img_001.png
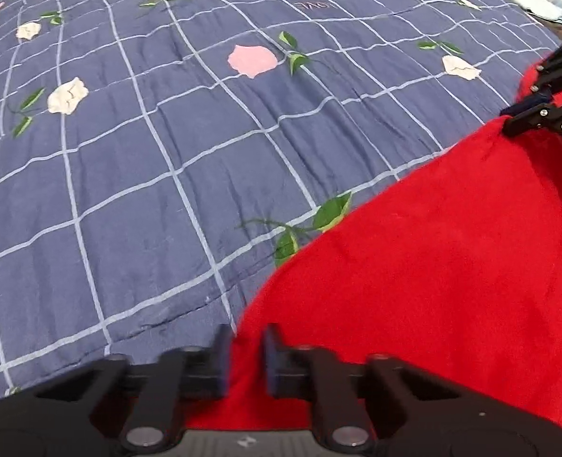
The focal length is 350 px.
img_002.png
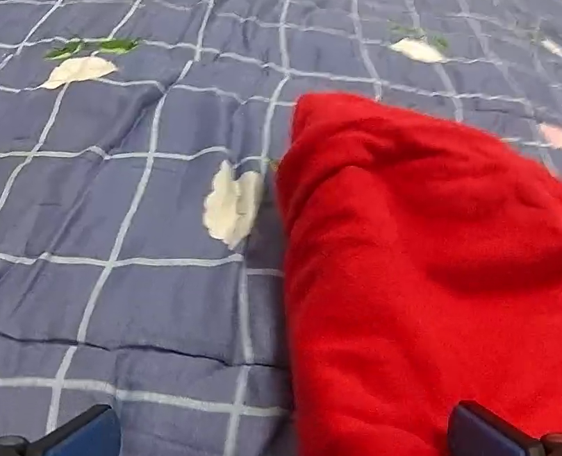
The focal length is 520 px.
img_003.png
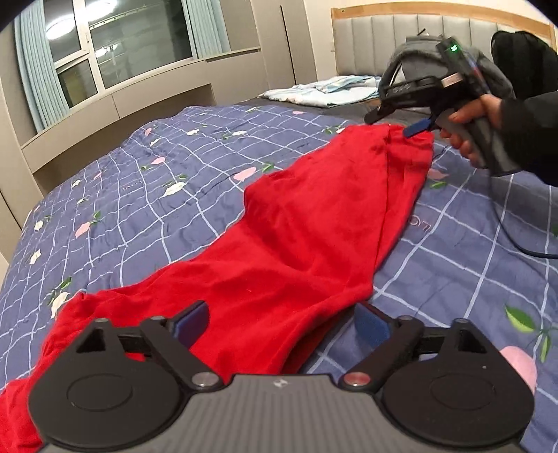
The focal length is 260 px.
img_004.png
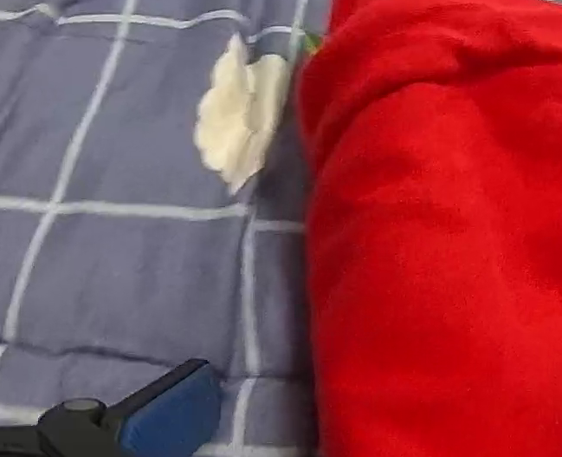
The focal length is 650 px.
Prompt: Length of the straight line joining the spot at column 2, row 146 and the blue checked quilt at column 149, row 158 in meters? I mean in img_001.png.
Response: 0.148 m

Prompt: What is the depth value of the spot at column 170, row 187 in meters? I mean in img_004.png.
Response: 0.174 m

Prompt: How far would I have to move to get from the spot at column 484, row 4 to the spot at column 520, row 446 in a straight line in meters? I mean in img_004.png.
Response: 0.104 m

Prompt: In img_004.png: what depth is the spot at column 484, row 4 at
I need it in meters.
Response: 0.145 m

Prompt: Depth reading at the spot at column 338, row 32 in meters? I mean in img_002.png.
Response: 0.419 m

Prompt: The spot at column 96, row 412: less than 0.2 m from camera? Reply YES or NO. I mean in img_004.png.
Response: YES

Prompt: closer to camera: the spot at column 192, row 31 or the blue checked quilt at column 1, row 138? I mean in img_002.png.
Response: The blue checked quilt at column 1, row 138

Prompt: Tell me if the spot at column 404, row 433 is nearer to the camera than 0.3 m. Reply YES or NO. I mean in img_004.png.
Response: YES

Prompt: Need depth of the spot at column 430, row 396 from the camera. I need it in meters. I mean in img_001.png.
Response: 0.076 m

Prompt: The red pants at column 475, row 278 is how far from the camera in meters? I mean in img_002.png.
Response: 0.178 m

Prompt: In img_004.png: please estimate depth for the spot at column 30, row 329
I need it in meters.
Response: 0.152 m

